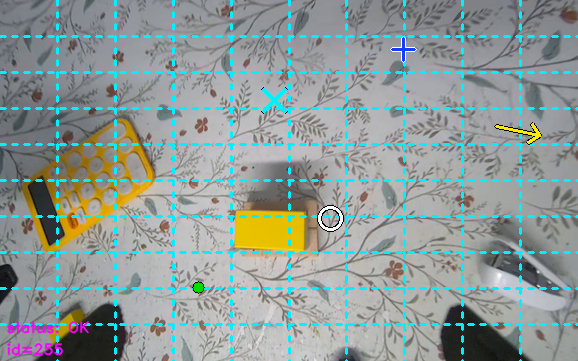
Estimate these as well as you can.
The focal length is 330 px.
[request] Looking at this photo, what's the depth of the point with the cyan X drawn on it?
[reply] 35.3 cm
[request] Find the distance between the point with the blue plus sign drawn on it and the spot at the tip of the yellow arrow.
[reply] 14.8 cm
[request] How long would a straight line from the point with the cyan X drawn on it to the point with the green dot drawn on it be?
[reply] 20.0 cm
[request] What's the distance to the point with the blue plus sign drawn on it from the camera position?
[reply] 33.4 cm
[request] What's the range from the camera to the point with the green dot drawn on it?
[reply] 35.2 cm
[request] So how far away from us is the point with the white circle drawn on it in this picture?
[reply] 33.6 cm
